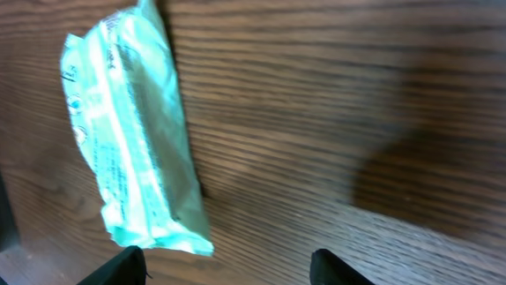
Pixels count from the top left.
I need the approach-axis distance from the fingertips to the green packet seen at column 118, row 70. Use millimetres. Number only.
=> 62
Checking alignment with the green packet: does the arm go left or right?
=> left
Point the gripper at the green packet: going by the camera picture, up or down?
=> up
